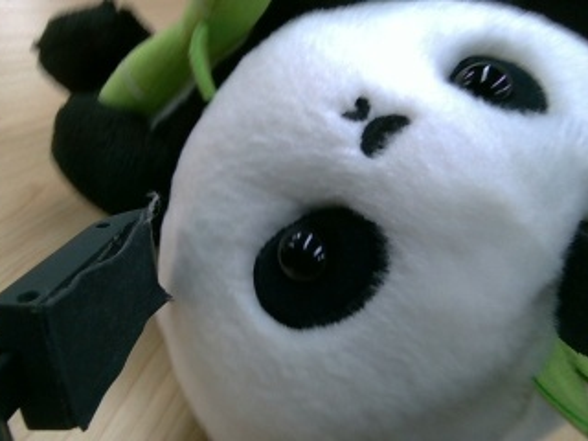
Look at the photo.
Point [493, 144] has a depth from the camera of 7 centimetres.
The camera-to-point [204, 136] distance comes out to 9 centimetres.
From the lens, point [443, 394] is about 7 centimetres away.
